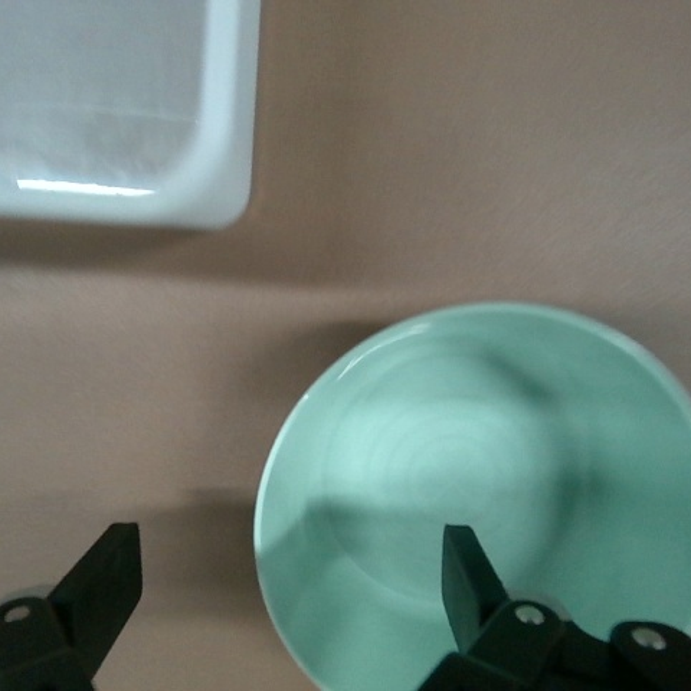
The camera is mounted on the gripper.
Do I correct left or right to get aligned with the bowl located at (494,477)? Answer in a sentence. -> Relative to my fingers, the bowl located at (494,477) is on my right.
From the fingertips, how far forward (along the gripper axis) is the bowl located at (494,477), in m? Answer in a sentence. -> For the fingertips to be even with the bowl located at (494,477), the arm must advance 0.026 metres.
